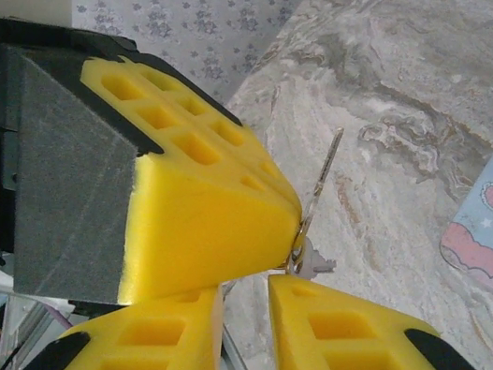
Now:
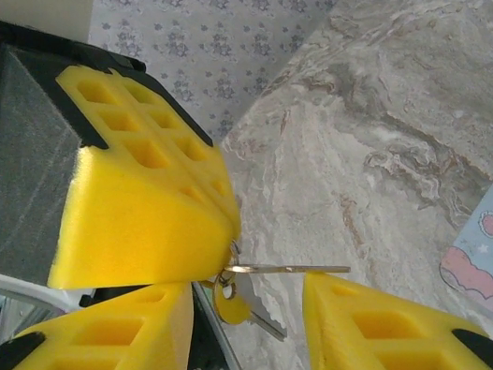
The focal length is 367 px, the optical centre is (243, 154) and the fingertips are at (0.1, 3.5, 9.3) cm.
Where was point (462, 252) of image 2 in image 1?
[463, 228]
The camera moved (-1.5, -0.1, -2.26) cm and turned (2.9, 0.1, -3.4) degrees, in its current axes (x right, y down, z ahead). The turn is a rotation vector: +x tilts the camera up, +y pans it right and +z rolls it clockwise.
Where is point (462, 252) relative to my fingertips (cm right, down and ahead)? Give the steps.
Same point in image 1: (463, 228)
Lens distortion: small
With the camera's turn undone = (463, 228) rotated by (-2.9, -0.1, 3.4) degrees = (459, 261)
Parallax in y = 261 - 252 = 9 px, too small to triangulate
Depth by eye ≈ 24.5 cm
Right of the camera ≈ 14.8 cm
Down from the camera ≈ 6.7 cm
Offset = (right, down, depth) - fingertips = (14.8, 6.7, 24.5) - (0.1, 3.5, 9.3) = (14.7, 3.2, 15.2) cm
Would the fingertips close on that exact spot? no
